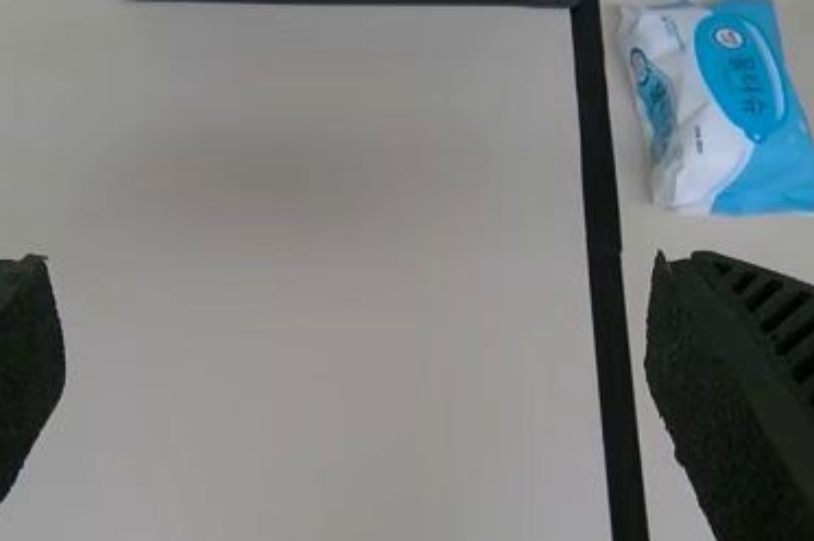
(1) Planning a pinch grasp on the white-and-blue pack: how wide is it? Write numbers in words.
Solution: eight centimetres
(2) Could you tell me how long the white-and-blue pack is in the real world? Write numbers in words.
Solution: twelve centimetres
